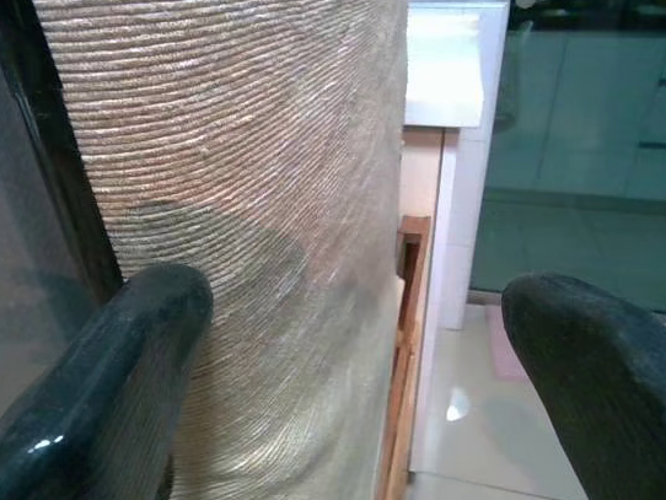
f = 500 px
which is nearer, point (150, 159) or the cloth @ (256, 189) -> Point (150, 159).
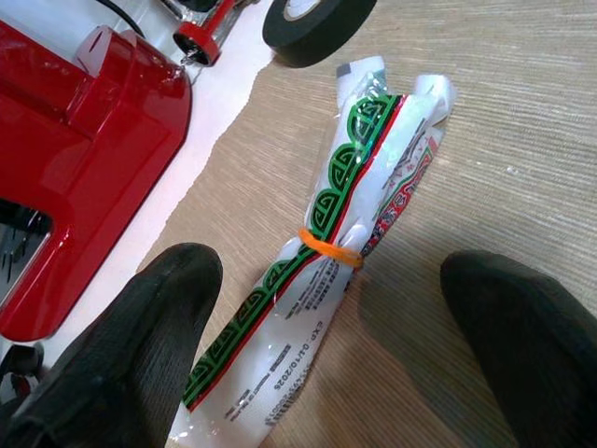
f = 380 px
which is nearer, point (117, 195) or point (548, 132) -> Point (548, 132).
